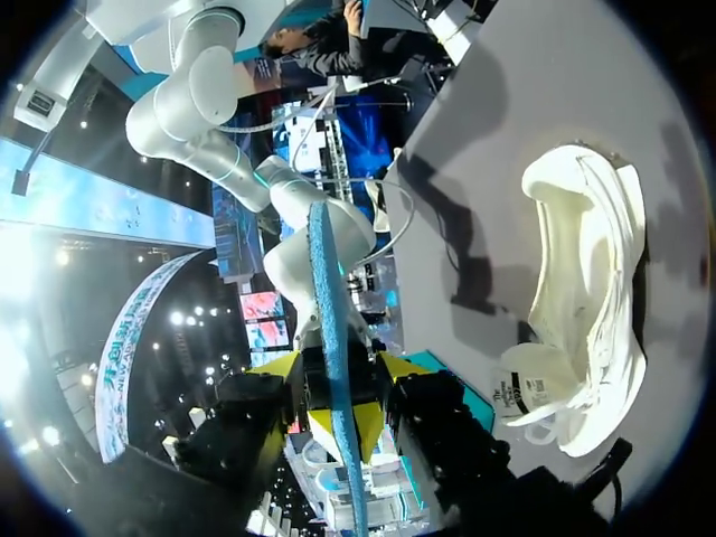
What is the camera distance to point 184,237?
4.007m

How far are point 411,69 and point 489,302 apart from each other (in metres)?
1.513

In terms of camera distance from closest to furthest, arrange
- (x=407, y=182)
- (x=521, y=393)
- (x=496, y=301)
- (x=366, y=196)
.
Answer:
(x=521, y=393)
(x=496, y=301)
(x=407, y=182)
(x=366, y=196)

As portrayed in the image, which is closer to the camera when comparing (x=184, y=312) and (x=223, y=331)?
(x=184, y=312)

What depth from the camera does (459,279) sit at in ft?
1.480

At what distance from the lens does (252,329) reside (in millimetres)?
5793

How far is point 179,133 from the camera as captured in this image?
23.5 cm

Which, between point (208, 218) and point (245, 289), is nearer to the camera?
point (208, 218)

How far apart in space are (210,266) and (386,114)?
5.439 meters

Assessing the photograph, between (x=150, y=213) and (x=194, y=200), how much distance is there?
1.757m

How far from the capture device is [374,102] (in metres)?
2.110

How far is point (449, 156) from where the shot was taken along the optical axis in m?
0.391

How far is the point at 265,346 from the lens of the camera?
5.856 metres

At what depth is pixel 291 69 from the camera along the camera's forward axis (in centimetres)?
366.5

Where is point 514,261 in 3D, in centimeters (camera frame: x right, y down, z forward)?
(23.2, -0.9, 27.8)

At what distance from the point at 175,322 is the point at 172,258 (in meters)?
1.367

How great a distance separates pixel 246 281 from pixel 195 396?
10.721ft

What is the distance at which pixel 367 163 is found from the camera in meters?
2.261

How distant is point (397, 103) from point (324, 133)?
0.863 m

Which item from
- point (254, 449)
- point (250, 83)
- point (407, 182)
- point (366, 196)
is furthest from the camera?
point (250, 83)

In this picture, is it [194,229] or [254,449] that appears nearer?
[254,449]

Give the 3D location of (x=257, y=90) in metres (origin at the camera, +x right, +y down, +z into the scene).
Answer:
(-2.193, -4.235, 4.147)

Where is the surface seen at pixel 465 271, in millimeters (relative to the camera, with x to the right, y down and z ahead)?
(223, 6, 419)
